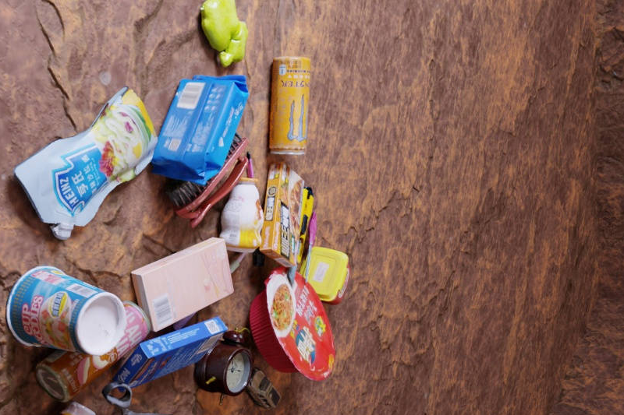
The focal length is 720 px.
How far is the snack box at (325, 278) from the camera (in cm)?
126.3
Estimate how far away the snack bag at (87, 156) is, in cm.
84.0
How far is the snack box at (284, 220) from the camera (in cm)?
113.6
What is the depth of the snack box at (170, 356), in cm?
97.5
